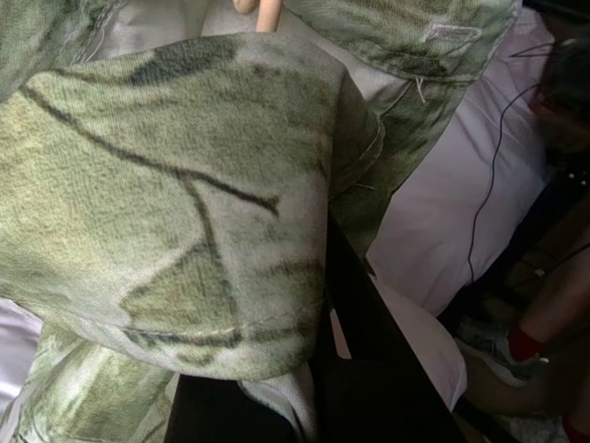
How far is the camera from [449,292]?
4.124 feet

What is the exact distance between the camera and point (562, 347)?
1429 millimetres

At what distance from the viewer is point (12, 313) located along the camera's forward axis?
1.439 ft

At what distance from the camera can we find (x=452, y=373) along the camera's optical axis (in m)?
0.640

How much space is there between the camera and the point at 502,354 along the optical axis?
1.470 meters

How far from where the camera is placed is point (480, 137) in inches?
44.80

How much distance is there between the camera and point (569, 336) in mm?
1380

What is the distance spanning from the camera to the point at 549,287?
135.8cm

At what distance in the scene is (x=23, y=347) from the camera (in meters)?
0.421

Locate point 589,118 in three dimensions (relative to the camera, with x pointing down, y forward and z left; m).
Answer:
(-0.173, 0.924, -0.488)
